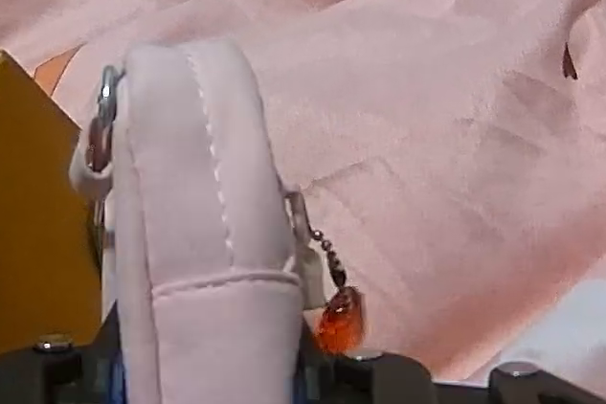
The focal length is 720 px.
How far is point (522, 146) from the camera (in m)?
0.240
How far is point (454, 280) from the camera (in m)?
0.222
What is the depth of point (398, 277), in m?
0.223
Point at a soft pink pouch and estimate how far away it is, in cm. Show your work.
Pixel: (209, 235)
Edges: (108, 286), (295, 270)
Apparent size = sqrt((295 - 108)^2 + (286 - 270)^2) = 188 px
True size ≈ 2.9 cm
Distance from the camera = focal length * true size / apparent size = 720 * 2.9 / 188 = 11.1 cm
